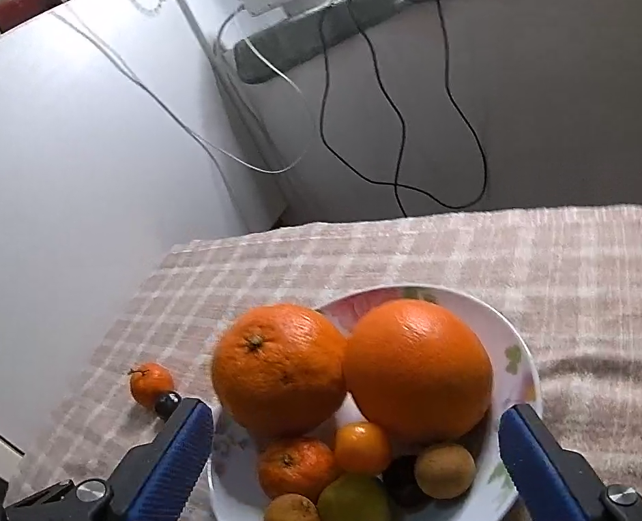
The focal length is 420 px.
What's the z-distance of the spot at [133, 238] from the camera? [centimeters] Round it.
Around 54 cm.
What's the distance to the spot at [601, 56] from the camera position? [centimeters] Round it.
Around 39 cm.
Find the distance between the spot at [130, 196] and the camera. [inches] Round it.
Around 21 in.
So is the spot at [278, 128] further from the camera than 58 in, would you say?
No.
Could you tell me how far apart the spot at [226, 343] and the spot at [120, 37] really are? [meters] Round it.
Around 0.54 m.
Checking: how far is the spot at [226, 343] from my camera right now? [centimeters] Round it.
Around 21 cm.
